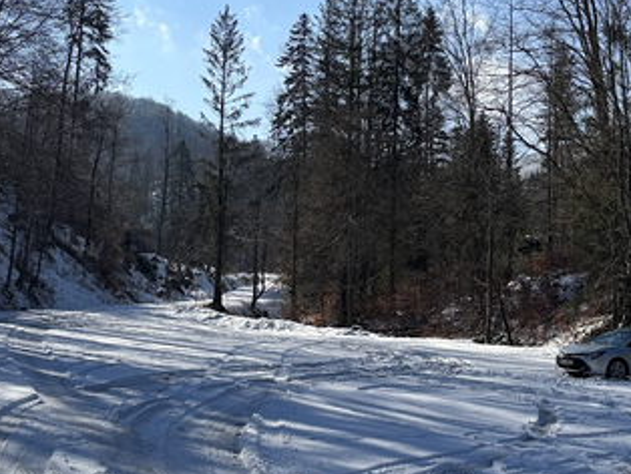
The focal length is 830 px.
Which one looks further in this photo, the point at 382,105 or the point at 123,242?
the point at 123,242

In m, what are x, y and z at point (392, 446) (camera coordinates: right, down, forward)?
(0.83, 2.35, 9.58)

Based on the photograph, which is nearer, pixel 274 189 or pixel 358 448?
pixel 358 448

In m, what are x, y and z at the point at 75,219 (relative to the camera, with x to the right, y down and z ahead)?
(-14.16, -1.00, 47.51)

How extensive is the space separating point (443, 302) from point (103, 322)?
18.9 meters

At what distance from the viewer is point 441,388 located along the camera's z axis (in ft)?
46.1

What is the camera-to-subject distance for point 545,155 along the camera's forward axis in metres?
27.5

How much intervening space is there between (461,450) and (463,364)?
8.47m

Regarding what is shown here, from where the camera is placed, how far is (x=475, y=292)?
36.8m

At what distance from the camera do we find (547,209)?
41962 millimetres

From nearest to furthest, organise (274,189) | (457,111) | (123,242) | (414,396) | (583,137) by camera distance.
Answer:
(414,396) < (583,137) < (457,111) < (274,189) < (123,242)

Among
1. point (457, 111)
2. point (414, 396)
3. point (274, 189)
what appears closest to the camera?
point (414, 396)

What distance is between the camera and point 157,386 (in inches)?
489

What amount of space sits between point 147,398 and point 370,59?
110ft

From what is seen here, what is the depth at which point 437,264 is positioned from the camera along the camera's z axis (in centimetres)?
4024

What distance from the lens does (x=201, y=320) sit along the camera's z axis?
29.0m

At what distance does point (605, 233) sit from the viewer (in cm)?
3148

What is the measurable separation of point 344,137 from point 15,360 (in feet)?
81.2

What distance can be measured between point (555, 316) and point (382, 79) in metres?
14.4

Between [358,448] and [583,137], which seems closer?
[358,448]

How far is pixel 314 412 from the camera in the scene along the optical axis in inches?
445

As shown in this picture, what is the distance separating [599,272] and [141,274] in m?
30.9

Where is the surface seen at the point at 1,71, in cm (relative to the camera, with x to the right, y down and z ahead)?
(-1102, -580, 2784)
